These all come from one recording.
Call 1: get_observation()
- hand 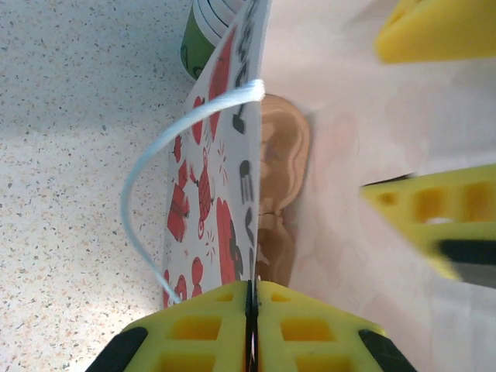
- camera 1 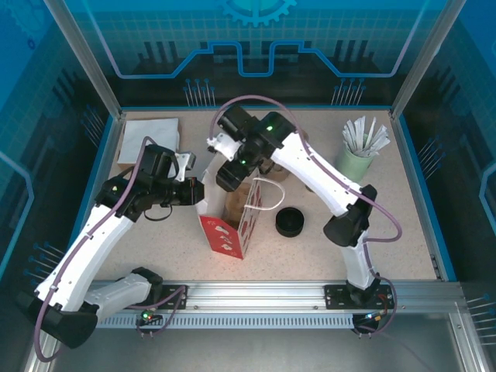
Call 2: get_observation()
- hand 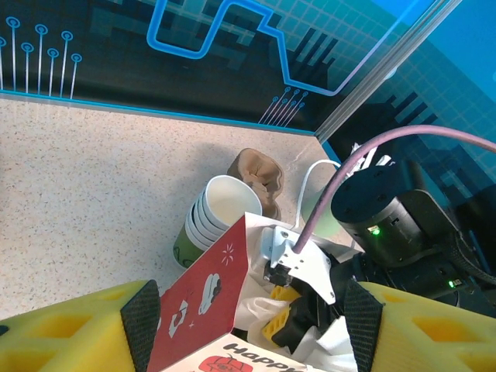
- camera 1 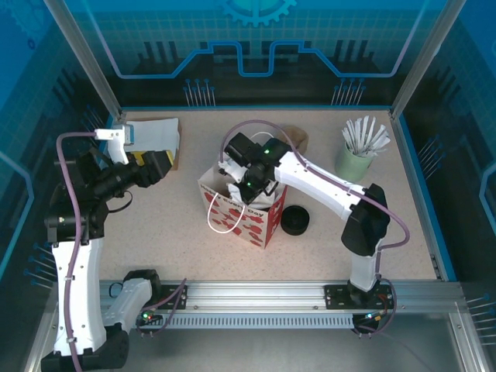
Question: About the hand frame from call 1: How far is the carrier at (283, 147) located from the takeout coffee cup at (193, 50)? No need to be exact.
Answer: 0.13m

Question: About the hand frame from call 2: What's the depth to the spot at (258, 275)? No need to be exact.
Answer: 0.27m

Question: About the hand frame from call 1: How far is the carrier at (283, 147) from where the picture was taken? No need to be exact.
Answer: 0.28m

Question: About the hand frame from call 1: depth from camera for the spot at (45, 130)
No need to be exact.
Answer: 0.28m

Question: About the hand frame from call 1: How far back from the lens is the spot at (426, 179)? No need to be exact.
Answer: 0.09m

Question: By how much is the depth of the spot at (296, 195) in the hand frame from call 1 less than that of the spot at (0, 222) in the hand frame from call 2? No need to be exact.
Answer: 0.13m

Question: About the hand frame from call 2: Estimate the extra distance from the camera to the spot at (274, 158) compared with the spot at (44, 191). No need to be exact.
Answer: 0.37m

